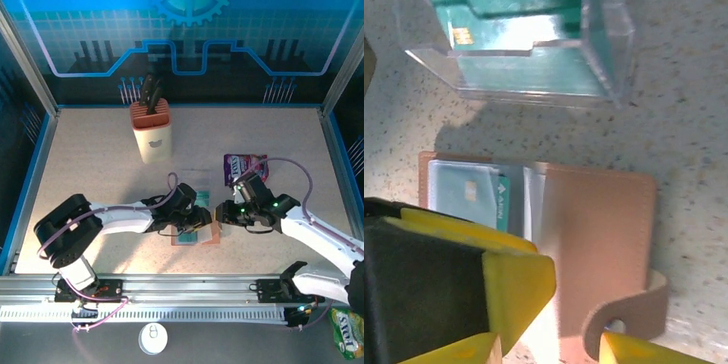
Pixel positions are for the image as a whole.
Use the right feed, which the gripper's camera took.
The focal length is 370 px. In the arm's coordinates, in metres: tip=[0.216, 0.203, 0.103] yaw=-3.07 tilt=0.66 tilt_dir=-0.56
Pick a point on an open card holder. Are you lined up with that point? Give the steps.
Open card holder: pixel (597, 231)
Spot straight below the gripper: (650, 277)
Error right in the picture ≈ -0.026 m
Error up in the picture ≈ 0.019 m
Picture right, in the arm's axes = (cos(yaw), sin(yaw)) = (cos(-3.07), sin(-3.07)) = (-0.997, -0.072)
Picture up, in the arm's axes = (-sin(yaw), cos(yaw)) = (0.072, -0.997)
Move = error right * picture right + error up * picture up = -0.026 * (-0.997, -0.072) + 0.019 * (0.072, -0.997) = (0.027, -0.017) m
Target = tip + move = (0.216, 0.203) + (0.027, -0.017) = (0.243, 0.186) m
Distance to move = sqrt(0.027^2 + (-0.017)^2) = 0.032 m
Lined up (within 0.02 m)? 0.032 >= 0.02, so no
